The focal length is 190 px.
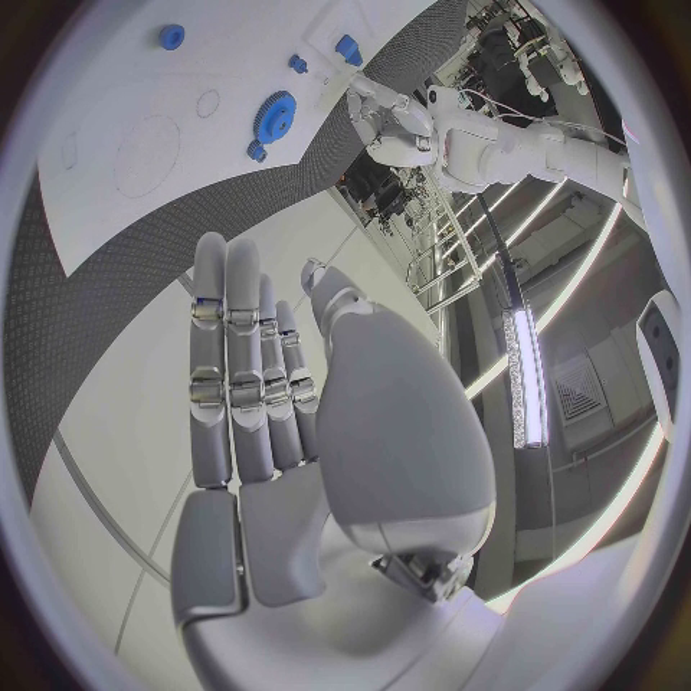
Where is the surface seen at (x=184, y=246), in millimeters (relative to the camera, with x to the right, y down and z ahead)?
(-225, -115, 216)

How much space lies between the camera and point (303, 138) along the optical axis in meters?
0.26

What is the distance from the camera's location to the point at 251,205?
1.006 ft

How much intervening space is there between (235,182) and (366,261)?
3.187ft

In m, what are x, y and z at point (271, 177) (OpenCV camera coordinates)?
(-0.123, -0.243, 0.289)

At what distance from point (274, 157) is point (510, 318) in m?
0.73

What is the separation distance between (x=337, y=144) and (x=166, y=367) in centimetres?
113.6

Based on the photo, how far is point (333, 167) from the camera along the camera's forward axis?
510mm

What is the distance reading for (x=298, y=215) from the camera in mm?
1003

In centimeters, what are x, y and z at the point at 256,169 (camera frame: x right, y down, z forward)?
(-12.6, -21.5, 23.3)

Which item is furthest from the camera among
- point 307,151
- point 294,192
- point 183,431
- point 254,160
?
point 183,431

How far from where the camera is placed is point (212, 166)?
15.7cm

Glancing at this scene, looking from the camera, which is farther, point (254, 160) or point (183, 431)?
point (183, 431)

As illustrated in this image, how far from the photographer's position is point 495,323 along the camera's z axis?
1942 millimetres

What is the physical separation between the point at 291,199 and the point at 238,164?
11.49 inches

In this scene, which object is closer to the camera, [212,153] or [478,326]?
[212,153]

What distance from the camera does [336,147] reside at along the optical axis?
0.39 metres

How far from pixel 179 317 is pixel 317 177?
36.99 inches

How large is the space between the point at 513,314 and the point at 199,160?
2.646ft

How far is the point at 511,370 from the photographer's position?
1.485ft

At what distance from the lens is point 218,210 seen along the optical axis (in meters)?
0.23

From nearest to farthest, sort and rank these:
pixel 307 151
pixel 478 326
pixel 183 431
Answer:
pixel 307 151, pixel 183 431, pixel 478 326

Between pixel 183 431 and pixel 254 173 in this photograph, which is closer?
pixel 254 173
